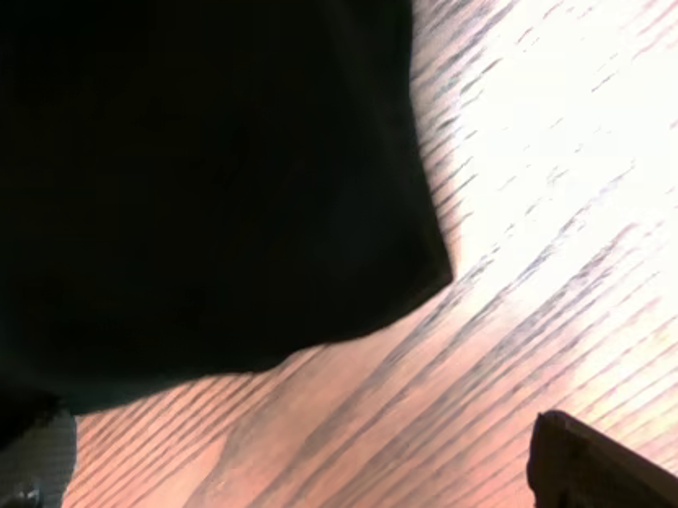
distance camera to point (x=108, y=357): 11.5 centimeters.
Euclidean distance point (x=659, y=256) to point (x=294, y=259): 7.8 centimeters.
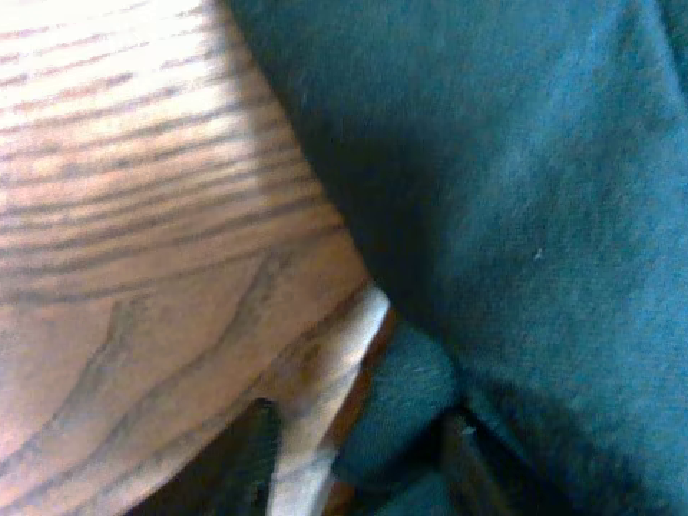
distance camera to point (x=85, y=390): 9.7 centimeters.
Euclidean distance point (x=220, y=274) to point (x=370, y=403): 4.1 centimeters.
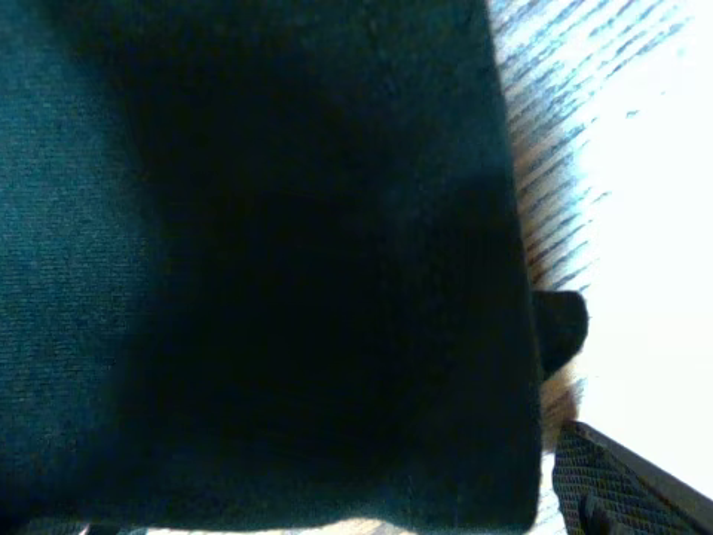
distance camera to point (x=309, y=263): 7.7 centimeters.
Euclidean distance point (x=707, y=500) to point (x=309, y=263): 6.4 centimeters.
